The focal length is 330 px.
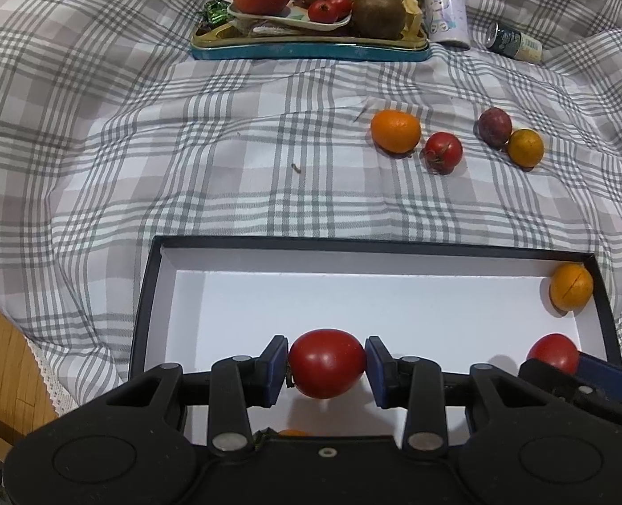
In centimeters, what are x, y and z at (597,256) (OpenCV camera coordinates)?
(27.5, 0.0, 23.2)

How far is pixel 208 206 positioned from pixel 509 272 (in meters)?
0.235

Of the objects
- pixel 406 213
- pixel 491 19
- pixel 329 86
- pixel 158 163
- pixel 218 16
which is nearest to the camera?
pixel 406 213

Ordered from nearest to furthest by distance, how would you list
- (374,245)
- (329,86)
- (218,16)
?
1. (374,245)
2. (329,86)
3. (218,16)

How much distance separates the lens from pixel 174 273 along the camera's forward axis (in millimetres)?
209

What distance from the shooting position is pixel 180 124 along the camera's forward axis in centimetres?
28.6

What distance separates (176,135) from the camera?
279 millimetres

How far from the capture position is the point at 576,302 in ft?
0.638

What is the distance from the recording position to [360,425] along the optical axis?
0.177 meters

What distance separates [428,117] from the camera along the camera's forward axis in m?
0.292

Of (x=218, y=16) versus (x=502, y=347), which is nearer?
(x=502, y=347)

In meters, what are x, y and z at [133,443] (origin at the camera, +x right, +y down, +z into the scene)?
(-0.037, 0.038, 0.053)

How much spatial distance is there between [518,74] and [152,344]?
21.19 inches

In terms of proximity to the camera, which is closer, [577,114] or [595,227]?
[595,227]

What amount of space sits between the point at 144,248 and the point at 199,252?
0.058 metres

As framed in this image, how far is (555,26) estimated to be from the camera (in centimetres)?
34.6

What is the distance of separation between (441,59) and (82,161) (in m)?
0.437

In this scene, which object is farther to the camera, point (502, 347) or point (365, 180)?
point (365, 180)

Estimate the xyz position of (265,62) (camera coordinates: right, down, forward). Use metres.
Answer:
(-0.056, -0.226, 0.346)

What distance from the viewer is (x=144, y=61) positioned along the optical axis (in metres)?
0.307

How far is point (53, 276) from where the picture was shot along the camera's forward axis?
0.262 metres

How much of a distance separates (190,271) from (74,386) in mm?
166

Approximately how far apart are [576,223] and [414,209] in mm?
174
